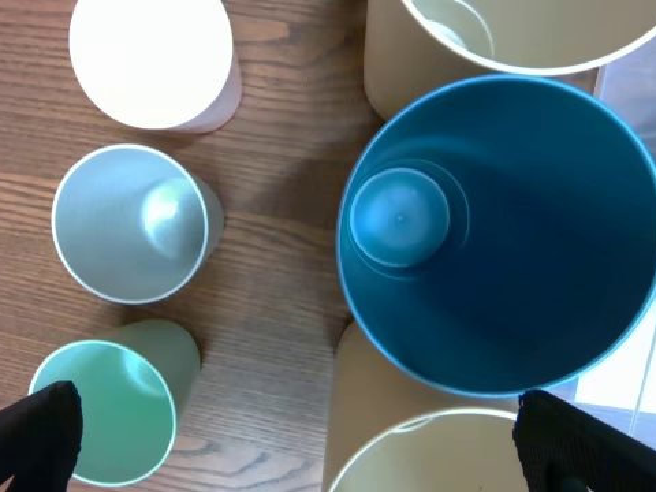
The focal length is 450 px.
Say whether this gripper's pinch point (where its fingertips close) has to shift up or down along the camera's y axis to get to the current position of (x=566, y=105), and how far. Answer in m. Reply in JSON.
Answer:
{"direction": "up", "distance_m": 0.073}

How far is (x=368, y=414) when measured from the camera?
0.147m

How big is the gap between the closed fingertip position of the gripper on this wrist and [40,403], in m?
0.050

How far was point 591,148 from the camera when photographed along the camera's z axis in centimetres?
13.7

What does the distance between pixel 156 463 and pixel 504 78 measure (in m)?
0.225

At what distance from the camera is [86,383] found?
0.253m

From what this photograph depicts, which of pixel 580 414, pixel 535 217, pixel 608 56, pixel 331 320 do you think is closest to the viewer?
pixel 580 414

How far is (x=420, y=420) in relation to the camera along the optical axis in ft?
0.422

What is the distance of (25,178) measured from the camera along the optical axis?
0.286 metres

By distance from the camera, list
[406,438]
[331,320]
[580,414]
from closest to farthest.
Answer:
1. [580,414]
2. [406,438]
3. [331,320]

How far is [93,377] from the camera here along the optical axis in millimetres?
261

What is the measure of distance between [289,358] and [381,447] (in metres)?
0.081

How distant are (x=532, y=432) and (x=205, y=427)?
262mm

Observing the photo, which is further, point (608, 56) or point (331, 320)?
point (331, 320)

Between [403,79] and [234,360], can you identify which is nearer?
[403,79]

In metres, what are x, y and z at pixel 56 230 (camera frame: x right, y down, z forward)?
(-0.130, -0.008, 0.204)

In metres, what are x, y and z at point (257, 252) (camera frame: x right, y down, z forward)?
(-0.047, 0.004, 0.292)

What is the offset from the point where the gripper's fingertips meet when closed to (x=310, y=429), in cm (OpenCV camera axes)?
(-0.6, 9.2, 20.8)

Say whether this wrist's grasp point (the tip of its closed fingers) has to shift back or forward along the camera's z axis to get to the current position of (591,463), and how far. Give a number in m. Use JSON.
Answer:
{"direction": "back", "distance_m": 0.021}

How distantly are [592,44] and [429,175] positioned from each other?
0.140 meters

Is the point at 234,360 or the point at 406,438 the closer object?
the point at 406,438

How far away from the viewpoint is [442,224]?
0.935 feet

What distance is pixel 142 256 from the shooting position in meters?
0.272

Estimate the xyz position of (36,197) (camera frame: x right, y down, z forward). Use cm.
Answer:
(-19.8, -3.3, 28.8)

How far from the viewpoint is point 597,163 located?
139 mm

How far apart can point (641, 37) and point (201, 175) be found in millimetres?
235

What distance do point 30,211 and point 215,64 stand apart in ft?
0.604
